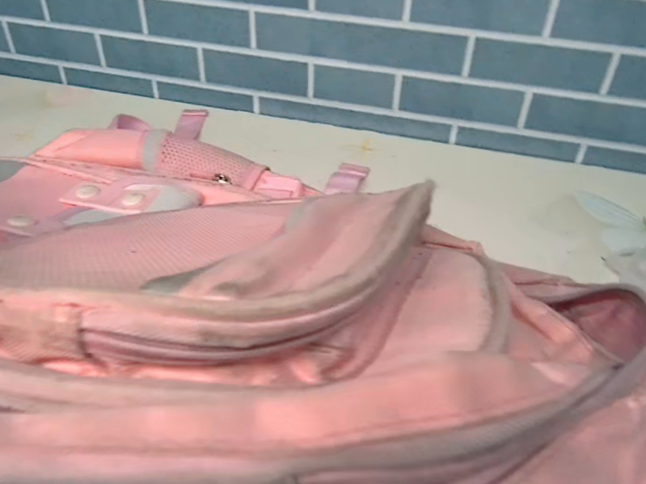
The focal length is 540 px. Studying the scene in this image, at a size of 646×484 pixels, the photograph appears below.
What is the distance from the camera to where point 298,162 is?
51.3 cm

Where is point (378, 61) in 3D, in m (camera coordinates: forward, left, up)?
(0.566, -0.056, 0.167)

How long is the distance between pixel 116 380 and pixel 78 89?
59.7 centimetres

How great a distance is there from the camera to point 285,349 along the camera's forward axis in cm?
12.6

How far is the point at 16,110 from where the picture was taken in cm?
58.2

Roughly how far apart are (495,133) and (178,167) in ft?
1.087

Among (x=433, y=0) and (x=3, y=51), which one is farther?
(x=3, y=51)

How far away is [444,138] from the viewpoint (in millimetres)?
591

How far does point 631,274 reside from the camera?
0.398 m

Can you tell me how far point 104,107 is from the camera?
59.4 centimetres

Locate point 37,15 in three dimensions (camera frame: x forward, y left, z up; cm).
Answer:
(64.0, 32.7, 23.9)

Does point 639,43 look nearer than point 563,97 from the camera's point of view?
Yes

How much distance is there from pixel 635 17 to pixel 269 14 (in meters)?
0.331

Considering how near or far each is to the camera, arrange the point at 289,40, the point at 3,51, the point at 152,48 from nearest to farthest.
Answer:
1. the point at 289,40
2. the point at 152,48
3. the point at 3,51

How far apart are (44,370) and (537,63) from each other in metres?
0.522

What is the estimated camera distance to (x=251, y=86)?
61.7cm

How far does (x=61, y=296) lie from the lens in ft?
0.414

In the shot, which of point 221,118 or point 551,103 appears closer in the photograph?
point 551,103

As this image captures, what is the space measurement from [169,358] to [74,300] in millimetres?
26

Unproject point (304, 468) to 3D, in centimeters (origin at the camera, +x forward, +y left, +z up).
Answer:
(9.1, 0.3, -3.7)

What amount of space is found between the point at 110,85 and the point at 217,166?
13.11 inches

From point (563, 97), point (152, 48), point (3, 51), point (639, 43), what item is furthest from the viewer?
point (3, 51)

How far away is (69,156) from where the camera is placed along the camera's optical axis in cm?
42.7
